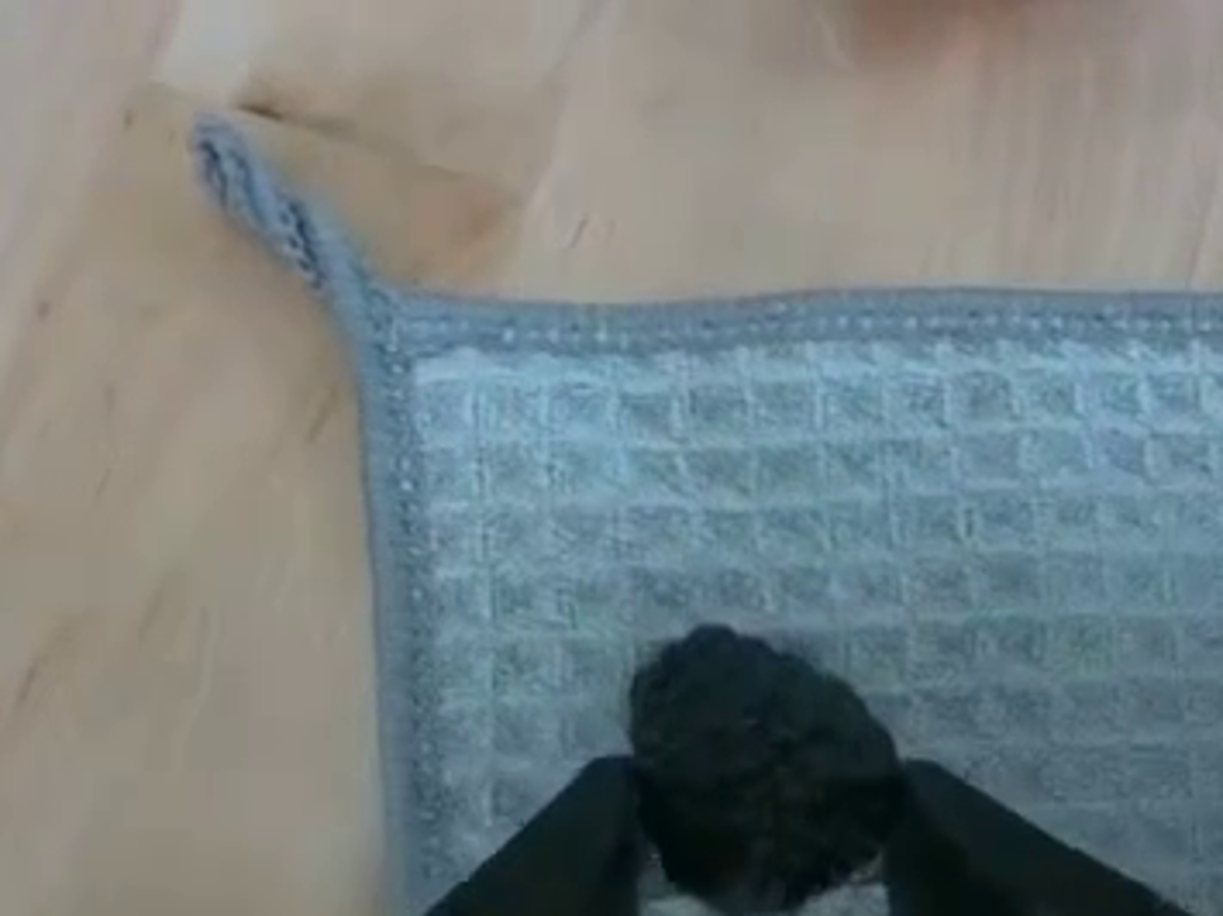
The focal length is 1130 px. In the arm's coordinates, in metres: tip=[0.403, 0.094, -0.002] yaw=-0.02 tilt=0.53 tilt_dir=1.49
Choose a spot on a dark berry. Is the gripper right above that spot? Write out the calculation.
Dark berry: pixel (759, 766)
Where the gripper would land: (794, 803)
Gap right in the picture ≈ -0.005 m
Gap up in the picture ≈ 0.004 m
Picture right, in the arm's axes = (cos(yaw), sin(yaw)) = (cos(-0.02), sin(-0.02)) = (1.000, -0.020)
Picture up, in the arm's axes = (-sin(yaw), cos(yaw)) = (0.020, 1.000)
Move = gap right × picture right + gap up × picture up = -0.005 × (1.000, -0.020) + 0.004 × (0.020, 1.000) = (-0.005, 0.004) m
New position = tip + move = (0.403, 0.094) + (-0.005, 0.004) = (0.398, 0.098) m
Distance to move = √((-0.005)² + 0.004²) = 0.006 m
Lined up (within 0.02 m)? 0.006 < 0.02, so yes
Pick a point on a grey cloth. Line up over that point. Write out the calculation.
Grey cloth: pixel (1142, 556)
Where the gripper would land: (794, 803)
Gap right in the picture ≈ 0.036 m
Gap up in the picture ≈ 0.026 m
Picture right, in the arm's axes = (cos(yaw), sin(yaw)) = (cos(-0.02), sin(-0.02)) = (1.000, -0.020)
Picture up, in the arm's axes = (-sin(yaw), cos(yaw)) = (0.020, 1.000)
Move = gap right × picture right + gap up × picture up = 0.036 × (1.000, -0.020) + 0.026 × (0.020, 1.000) = (0.037, 0.025) m
New position = tip + move = (0.403, 0.094) + (0.037, 0.025) = (0.440, 0.119) m
Distance to move = √(0.037² + 0.025²) = 0.045 m
Already lined up (within 0.02 m)? 0.045 ≥ 0.02, so no
